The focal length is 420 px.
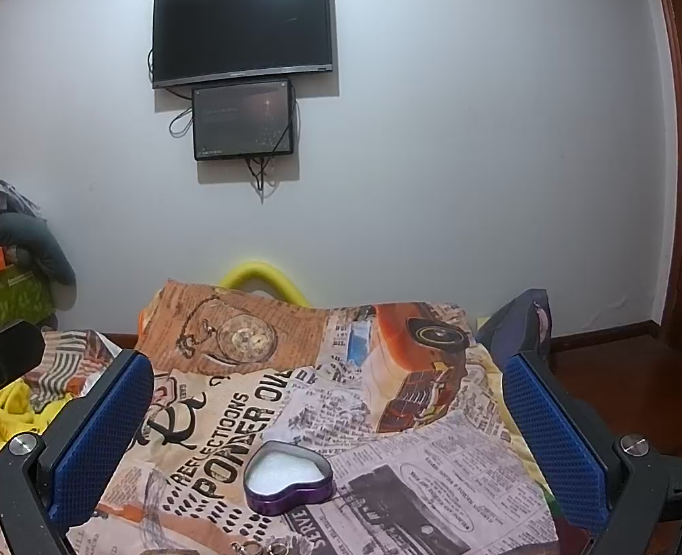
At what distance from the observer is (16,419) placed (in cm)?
57.0

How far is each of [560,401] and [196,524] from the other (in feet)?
1.292

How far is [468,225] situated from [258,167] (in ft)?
2.849

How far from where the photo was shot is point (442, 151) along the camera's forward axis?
60.92 inches

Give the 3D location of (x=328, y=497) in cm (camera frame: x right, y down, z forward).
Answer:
(-1.2, 24.7, 42.1)

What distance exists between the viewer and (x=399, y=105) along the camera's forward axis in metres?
1.495

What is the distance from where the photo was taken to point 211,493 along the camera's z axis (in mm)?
415

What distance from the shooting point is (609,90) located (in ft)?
4.844

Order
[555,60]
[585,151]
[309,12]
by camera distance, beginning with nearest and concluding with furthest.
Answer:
1. [309,12]
2. [555,60]
3. [585,151]

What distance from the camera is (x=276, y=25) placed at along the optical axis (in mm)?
1335

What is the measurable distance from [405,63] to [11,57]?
1866mm

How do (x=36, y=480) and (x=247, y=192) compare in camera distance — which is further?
(x=247, y=192)

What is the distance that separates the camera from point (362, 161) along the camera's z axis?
5.093 ft

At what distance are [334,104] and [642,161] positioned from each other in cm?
149.6

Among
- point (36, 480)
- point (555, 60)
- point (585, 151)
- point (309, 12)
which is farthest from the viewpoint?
point (585, 151)

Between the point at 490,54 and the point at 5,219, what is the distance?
6.949 ft

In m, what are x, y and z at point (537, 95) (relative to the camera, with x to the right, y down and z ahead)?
(0.834, -0.739, 1.487)

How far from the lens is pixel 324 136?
1522 mm

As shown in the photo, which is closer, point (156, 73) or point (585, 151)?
point (156, 73)

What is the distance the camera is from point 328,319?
1.057 meters

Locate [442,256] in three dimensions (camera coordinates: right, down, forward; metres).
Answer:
(0.412, -0.083, 1.665)

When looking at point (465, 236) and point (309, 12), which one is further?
point (465, 236)

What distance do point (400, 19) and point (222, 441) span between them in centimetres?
155.9
